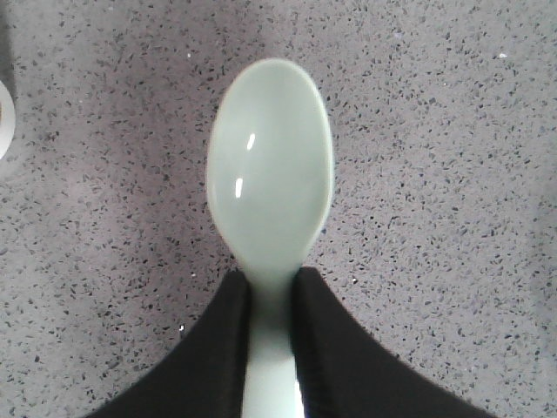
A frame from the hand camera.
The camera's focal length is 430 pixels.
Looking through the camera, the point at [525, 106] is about 0.217 metres away.
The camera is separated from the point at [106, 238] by 0.206 metres.
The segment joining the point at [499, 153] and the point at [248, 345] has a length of 0.170 metres.
